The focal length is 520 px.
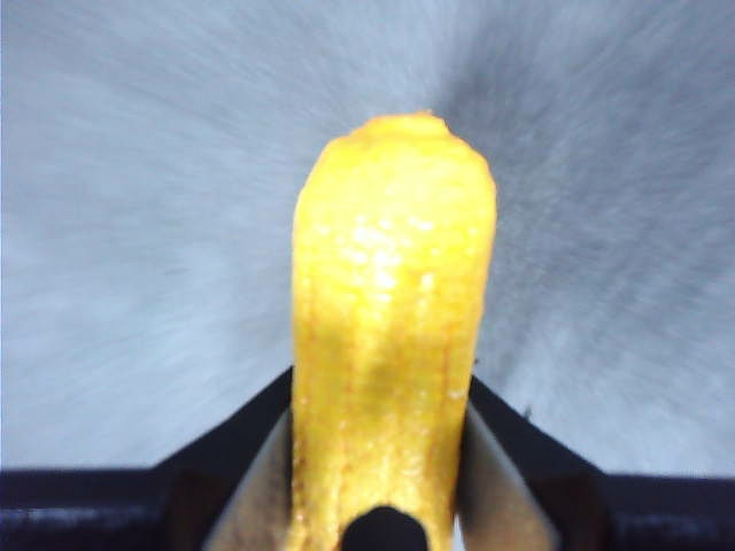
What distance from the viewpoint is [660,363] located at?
184mm

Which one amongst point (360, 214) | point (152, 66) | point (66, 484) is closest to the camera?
point (66, 484)

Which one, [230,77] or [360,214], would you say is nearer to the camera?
[360,214]

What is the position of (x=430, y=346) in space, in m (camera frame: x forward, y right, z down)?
(0.089, 0.009, 0.012)

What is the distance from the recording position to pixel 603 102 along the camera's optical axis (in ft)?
0.566

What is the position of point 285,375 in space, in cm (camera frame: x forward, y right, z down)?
(11.8, -2.1, 2.3)

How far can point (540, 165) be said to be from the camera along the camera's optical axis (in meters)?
0.175

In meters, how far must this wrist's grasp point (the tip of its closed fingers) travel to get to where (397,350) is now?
0.048

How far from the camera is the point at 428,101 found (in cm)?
17.1

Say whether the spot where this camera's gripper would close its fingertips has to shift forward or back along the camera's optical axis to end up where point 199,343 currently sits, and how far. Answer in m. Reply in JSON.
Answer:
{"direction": "forward", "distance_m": 0.046}

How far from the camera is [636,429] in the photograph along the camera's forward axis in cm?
18.6

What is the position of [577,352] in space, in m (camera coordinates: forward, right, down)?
(0.183, 0.070, 0.028)

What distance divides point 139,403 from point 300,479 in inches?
4.25

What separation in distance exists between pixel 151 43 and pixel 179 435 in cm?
13.3

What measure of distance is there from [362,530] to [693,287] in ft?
0.497

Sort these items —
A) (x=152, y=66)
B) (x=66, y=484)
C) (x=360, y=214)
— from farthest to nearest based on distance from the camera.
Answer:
(x=152, y=66) > (x=360, y=214) > (x=66, y=484)

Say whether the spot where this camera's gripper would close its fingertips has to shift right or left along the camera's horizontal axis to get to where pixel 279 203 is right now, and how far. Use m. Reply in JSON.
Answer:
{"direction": "left", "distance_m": 0.033}

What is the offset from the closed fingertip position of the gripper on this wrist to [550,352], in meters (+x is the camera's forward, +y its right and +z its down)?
(0.049, 0.061, 0.002)

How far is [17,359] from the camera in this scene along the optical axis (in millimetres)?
180

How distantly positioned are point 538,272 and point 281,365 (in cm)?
9.5

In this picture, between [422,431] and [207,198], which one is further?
[207,198]

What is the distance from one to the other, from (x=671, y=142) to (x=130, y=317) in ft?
0.632

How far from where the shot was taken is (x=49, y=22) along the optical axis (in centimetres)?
16.6

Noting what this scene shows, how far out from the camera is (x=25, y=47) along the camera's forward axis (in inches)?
6.57

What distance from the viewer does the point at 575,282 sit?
0.180 metres

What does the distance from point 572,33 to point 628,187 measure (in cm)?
5.4

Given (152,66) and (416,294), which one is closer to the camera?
(416,294)
